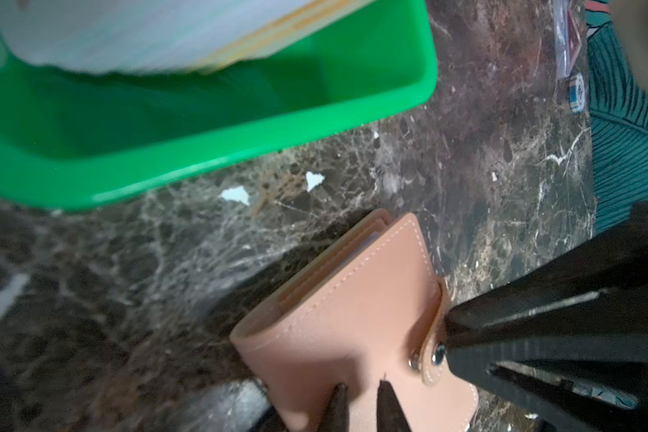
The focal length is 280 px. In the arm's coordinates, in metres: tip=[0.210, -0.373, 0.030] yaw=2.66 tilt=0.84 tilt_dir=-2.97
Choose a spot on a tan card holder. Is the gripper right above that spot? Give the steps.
Tan card holder: pixel (341, 326)
Going straight down, the gripper lands at: (353, 396)
Error right in the image: about -0.005 m
Error up in the image: about 0.023 m
Image right, in the arm's axes = (cos(yaw), sin(yaw)) = (cos(2.66), sin(2.66)) = (-0.886, 0.463)
Image up, in the arm's axes = (-sin(yaw), cos(yaw)) = (-0.463, -0.886)
Move = error right * image right + error up * image up = -0.005 * (-0.886, 0.463) + 0.023 * (-0.463, -0.886) = (-0.006, -0.023) m
Target = tip + move = (0.210, -0.373) + (-0.006, -0.023) = (0.204, -0.396) m
Length of the move = sqrt((-0.006)^2 + (-0.023)^2) = 0.024 m
Lined up (within 0.02 m)? 0.024 >= 0.02, so no
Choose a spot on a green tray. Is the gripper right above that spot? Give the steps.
Green tray: pixel (78, 141)
Going straight down, the gripper lands at: (353, 396)
Error right in the image: about -0.067 m
Error up in the image: about 0.071 m
Image right, in the arm's axes = (cos(yaw), sin(yaw)) = (cos(2.66), sin(2.66)) = (-0.886, 0.463)
Image up, in the arm's axes = (-sin(yaw), cos(yaw)) = (-0.463, -0.886)
Move = error right * image right + error up * image up = -0.067 * (-0.886, 0.463) + 0.071 * (-0.463, -0.886) = (0.026, -0.094) m
Target = tip + move = (0.210, -0.373) + (0.026, -0.094) = (0.236, -0.467) m
Length of the move = sqrt(0.026^2 + (-0.094)^2) = 0.098 m
Lined up (within 0.02 m)? 0.098 >= 0.02, so no
